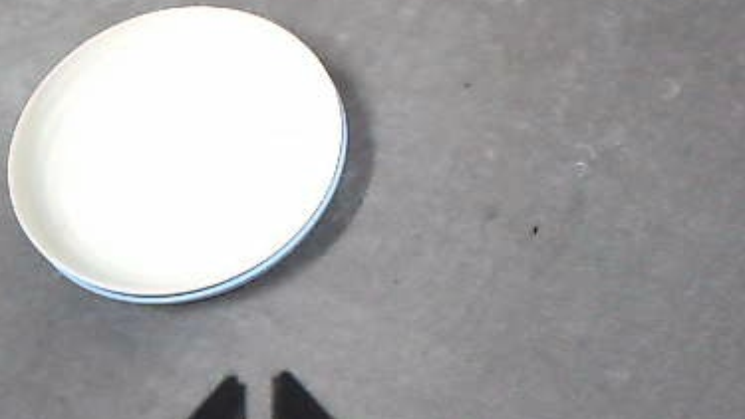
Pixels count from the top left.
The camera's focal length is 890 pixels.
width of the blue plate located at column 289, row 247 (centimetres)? Approximately 20.4 centimetres.
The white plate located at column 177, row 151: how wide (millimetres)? roughly 203 millimetres
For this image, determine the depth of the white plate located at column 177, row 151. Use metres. Looks like 0.551 metres.
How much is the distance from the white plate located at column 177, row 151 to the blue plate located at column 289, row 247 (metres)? Straight line: 0.108 metres.
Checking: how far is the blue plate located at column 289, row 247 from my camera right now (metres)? 0.485 metres from the camera.
